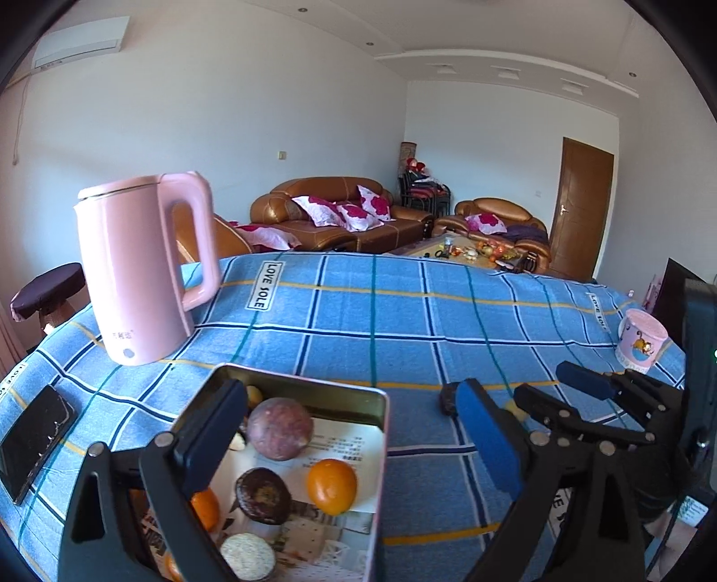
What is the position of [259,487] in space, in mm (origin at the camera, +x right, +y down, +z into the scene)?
(-58, 115, 140)

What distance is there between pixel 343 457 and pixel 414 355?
0.156 metres

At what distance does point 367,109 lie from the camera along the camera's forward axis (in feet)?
10.028

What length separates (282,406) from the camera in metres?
0.182

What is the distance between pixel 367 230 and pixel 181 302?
7.614ft

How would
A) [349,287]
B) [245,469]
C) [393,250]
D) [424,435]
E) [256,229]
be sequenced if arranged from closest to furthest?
1. [245,469]
2. [424,435]
3. [349,287]
4. [256,229]
5. [393,250]

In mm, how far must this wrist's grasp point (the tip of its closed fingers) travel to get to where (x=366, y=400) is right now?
90

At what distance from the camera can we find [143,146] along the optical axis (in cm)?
133.4

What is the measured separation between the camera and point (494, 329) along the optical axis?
352mm

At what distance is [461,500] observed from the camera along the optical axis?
15.5 cm

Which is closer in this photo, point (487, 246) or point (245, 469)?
point (245, 469)

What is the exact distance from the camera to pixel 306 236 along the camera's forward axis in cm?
193.3

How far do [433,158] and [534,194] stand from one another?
1.699m

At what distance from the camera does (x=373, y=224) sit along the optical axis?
2.606 meters

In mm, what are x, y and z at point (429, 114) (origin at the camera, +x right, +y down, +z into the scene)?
(1290, -3130, 3540)

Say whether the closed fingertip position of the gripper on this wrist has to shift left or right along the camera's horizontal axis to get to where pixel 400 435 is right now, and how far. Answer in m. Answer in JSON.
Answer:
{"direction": "right", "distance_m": 0.044}

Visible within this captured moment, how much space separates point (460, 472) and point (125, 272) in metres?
0.375

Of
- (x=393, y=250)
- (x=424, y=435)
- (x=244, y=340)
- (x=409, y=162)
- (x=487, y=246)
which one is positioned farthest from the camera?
(x=409, y=162)

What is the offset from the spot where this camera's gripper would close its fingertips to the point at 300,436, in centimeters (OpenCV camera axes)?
(-3.4, 5.5, 4.1)

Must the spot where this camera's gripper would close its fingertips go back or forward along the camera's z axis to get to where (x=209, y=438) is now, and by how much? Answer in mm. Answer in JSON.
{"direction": "back", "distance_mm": 54}

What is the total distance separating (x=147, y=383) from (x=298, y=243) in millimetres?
1525

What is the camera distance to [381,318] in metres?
0.356

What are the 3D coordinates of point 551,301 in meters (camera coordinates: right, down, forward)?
(0.351, -0.007, 0.385)

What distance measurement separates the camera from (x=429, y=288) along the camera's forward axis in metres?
0.397

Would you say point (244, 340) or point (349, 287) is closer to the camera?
point (244, 340)

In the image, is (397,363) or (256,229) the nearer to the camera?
(397,363)
